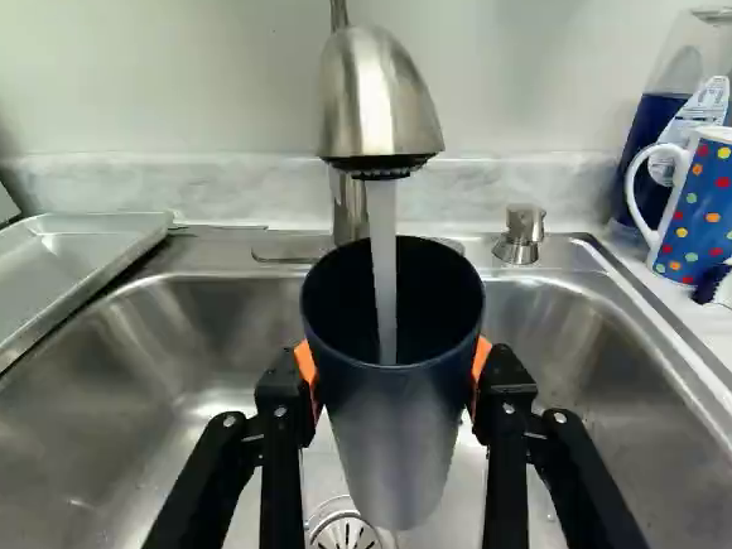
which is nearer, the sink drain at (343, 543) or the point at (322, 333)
the point at (322, 333)
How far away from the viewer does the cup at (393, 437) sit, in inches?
4.1 inches
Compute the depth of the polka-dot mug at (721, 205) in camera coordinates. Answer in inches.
9.4 inches
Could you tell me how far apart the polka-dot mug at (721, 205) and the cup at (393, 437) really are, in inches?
14.0 inches
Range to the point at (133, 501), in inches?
13.6 inches
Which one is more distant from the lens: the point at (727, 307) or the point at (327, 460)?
the point at (327, 460)
